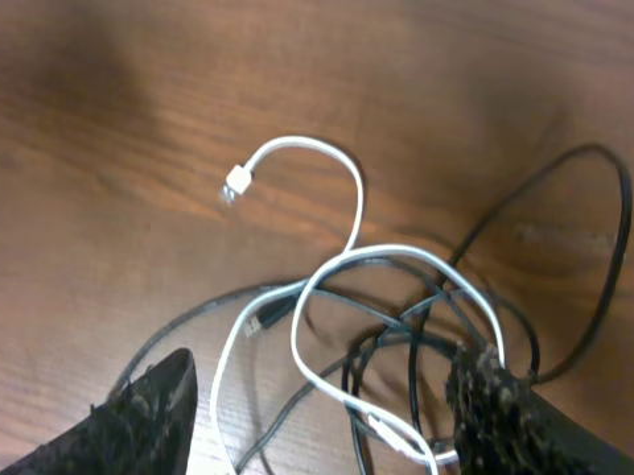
> quick q: pixel [418, 312] under 10 cm from the cam? (Y/N)
N.
> Give the depth of pixel [412, 264] relative to the camera.
30.5 cm or so.
> Let me check the distance from pixel [418, 312] to pixel [412, 264].
Estimated: 3.3 cm.
> Find the distance between pixel [37, 74] and the camera.
Approximately 33.2 cm.
> Let me know the depth of pixel [596, 206].
Looks like 31.2 cm.
> Work out how far pixel [215, 347] is from pixel [135, 253].
Roughly 8.9 cm in a straight line.
> Report the depth value at pixel [333, 318].
Roughly 29.9 cm.
